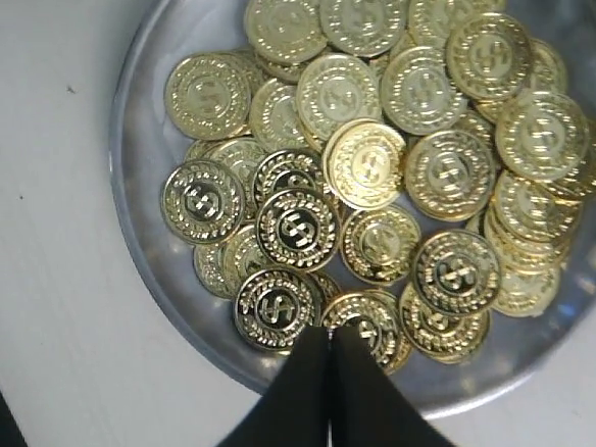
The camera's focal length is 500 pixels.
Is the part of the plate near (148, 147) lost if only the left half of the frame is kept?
no
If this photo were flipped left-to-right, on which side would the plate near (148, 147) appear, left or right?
right
